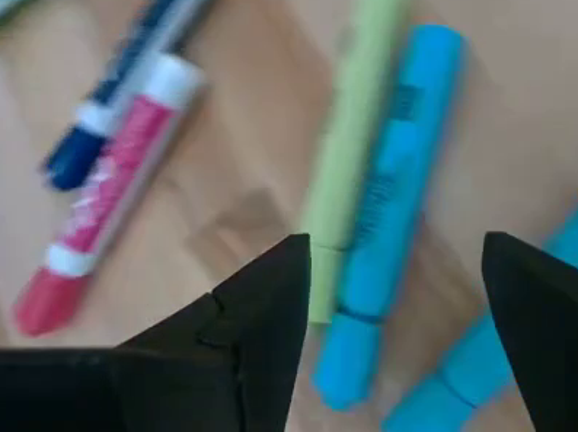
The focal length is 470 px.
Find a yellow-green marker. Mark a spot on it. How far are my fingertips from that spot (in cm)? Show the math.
Where the fingertips would meet: at (402, 257), depth ~ 11.0 cm
Yellow-green marker: at (363, 85), depth ~ 15.5 cm
Forward = object depth - fingertip depth = 15.5 - 11.0 = 4.5 cm
Right of the fingertips ~ -0.8 cm
Down from the fingertips ~ -4.8 cm
Total distance = sqrt(forward**2 + right**2 + down**2) = sqrt(4.5**2 + (-0.8)**2 + (-4.8)**2) = 6.6 cm
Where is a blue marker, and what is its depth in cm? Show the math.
Pixel: (431, 67)
Edge pixels: (360, 209), (415, 225)
Span in the image = sqrt((415 - 360)**2 + (225 - 209)**2) = 57 px
Physical span ~ 1.8 cm
Depth = focal length * physical span / span in the image = 470 * 1.8 / 57 = 14.8 cm
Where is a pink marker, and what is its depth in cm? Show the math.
Pixel: (50, 300)
Edge pixels: (30, 334), (186, 61)
Span in the image = sqrt((186 - 30)**2 + (334 - 61)**2) = 314 px
Physical span ~ 11.8 cm
Depth = focal length * physical span / span in the image = 470 * 11.8 / 314 = 17.7 cm
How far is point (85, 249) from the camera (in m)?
0.176
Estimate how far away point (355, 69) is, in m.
0.156
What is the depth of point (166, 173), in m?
0.189
